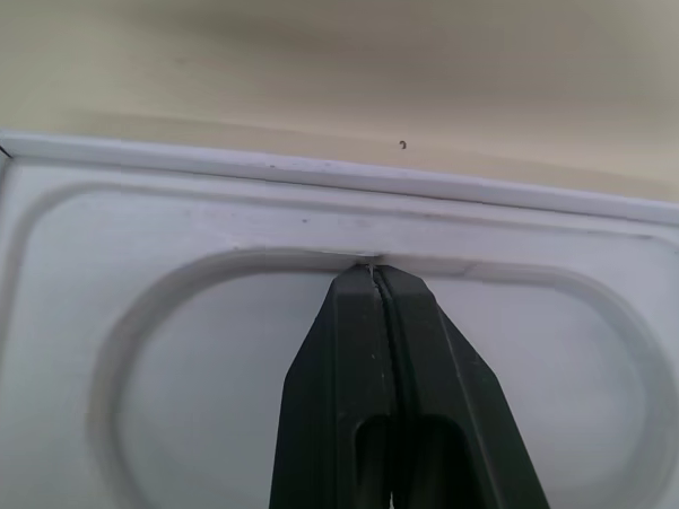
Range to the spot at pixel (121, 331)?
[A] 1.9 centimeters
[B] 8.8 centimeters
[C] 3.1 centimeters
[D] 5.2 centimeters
[B] 8.8 centimeters
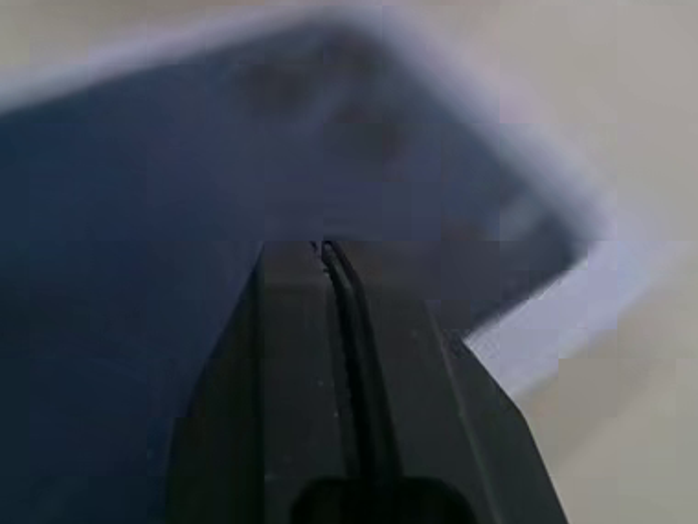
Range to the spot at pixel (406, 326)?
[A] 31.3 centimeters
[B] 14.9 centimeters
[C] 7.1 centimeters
[C] 7.1 centimeters
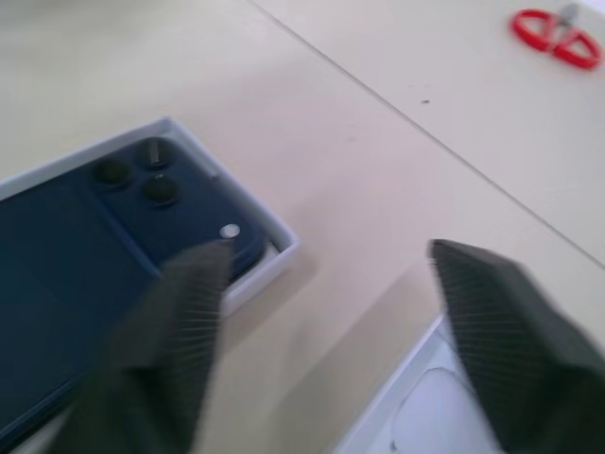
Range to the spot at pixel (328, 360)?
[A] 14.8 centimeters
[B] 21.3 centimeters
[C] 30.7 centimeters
[A] 14.8 centimeters
